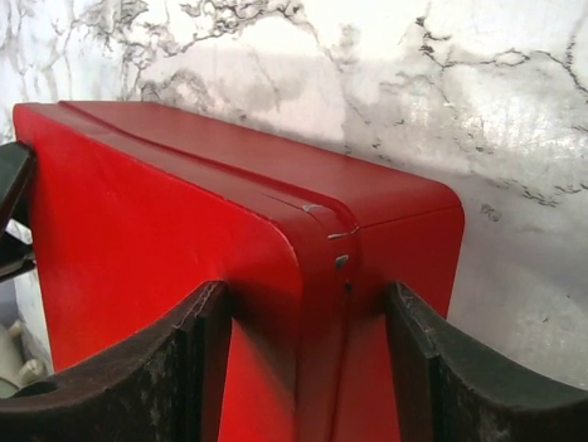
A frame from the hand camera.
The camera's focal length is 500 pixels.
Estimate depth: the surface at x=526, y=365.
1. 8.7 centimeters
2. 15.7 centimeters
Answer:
2
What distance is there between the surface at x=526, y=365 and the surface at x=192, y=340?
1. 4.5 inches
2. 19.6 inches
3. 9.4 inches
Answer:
1
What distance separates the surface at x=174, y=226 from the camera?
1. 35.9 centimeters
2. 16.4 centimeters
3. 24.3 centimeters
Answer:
2
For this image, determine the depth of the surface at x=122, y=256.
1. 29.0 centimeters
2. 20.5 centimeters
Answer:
2
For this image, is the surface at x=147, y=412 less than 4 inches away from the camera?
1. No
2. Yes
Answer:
2
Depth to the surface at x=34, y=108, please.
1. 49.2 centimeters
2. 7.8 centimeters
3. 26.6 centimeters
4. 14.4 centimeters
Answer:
3
